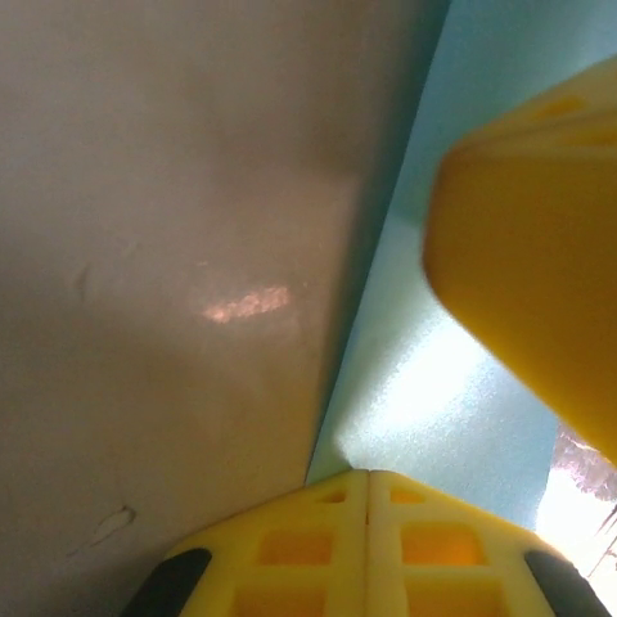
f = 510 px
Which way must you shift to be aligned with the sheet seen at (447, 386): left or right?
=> right
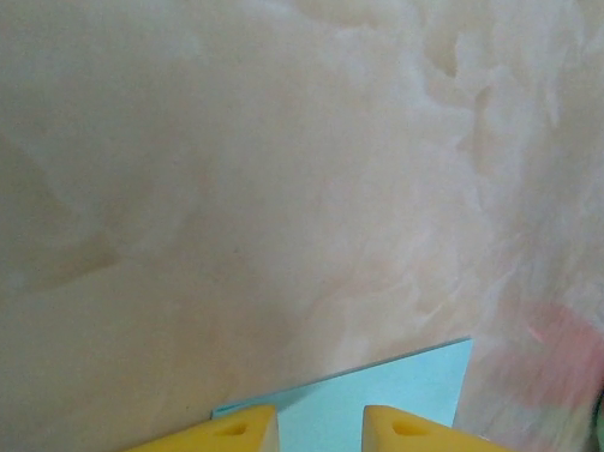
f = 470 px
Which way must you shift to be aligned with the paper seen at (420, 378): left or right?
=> right
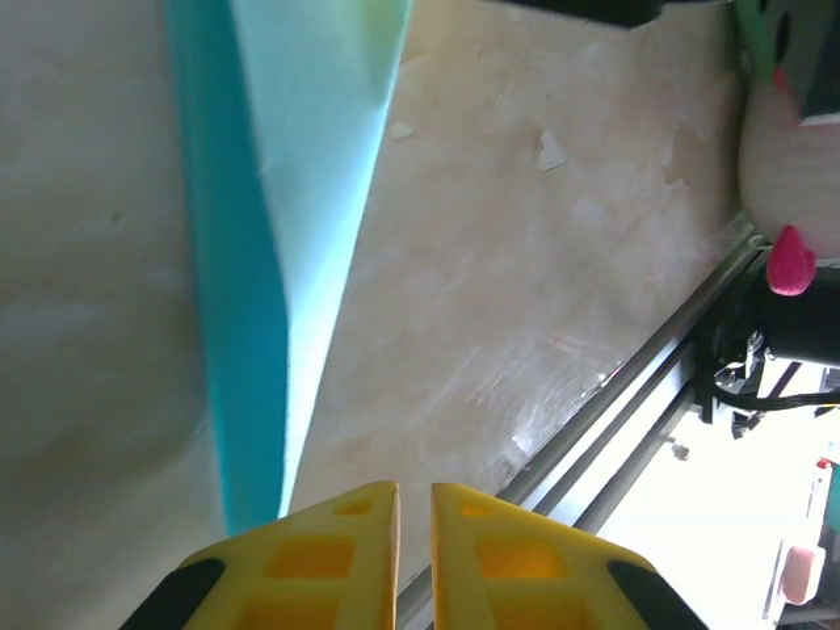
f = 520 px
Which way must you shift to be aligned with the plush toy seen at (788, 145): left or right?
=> right
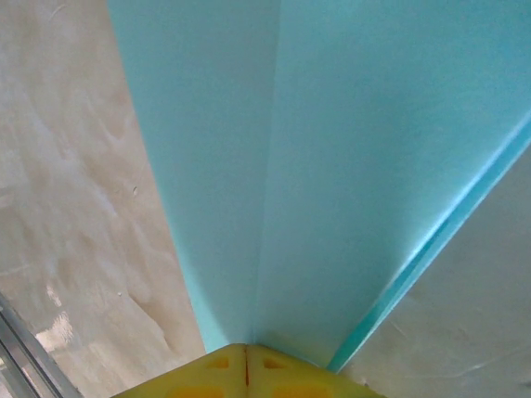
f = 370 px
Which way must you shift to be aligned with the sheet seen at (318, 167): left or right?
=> right
